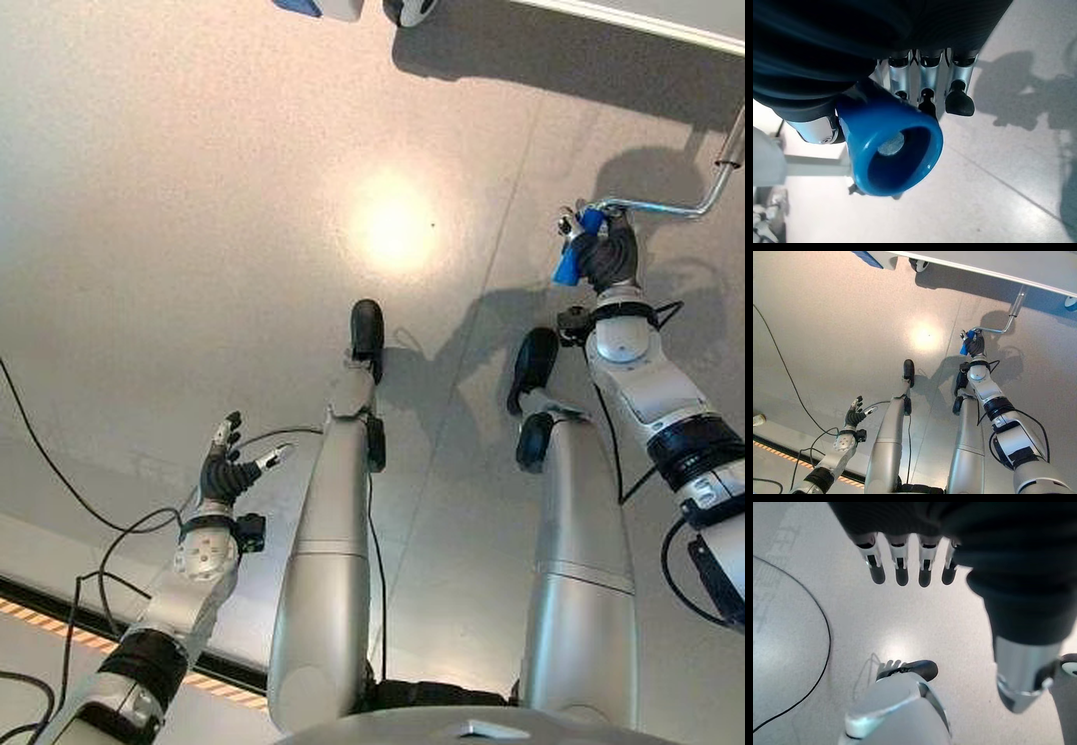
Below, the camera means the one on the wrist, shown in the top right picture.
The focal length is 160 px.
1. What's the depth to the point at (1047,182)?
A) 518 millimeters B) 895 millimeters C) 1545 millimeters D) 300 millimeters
D
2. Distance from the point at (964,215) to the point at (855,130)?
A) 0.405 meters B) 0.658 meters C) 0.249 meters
A
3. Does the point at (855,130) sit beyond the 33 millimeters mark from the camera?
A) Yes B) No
A
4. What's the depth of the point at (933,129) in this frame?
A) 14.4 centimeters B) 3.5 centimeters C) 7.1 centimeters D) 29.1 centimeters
C
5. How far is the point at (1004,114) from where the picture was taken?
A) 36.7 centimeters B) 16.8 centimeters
A
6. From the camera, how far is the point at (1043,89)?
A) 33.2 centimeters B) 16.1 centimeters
A
